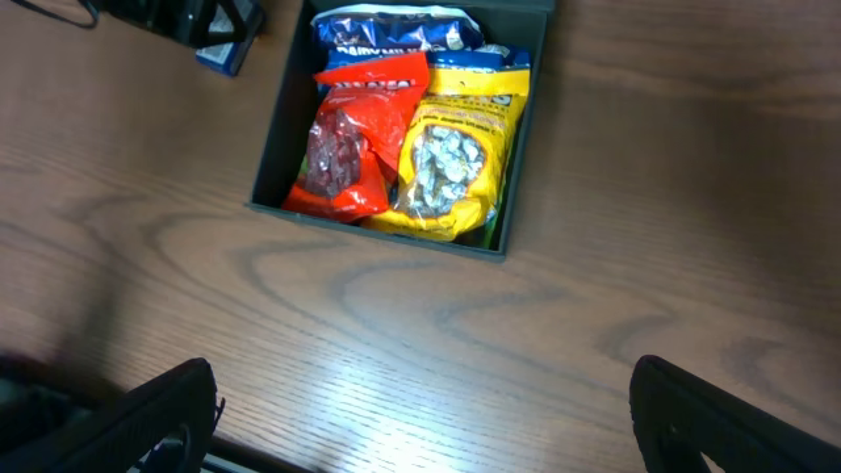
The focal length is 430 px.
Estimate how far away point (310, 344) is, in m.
0.386
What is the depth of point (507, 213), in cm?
29.2
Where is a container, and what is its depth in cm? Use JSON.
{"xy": [513, 21], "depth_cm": 31.7}
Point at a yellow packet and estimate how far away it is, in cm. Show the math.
Pixel: (463, 129)
Edges: (419, 235), (493, 72)
Apparent span = √((493 − 419)² + (235 − 72)²) = 179 px
Actual span ≈ 14.1 cm
Distance = focal length × actual span / apparent span = 430 × 14.1 / 179 = 33.9 cm
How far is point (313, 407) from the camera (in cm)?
37.8
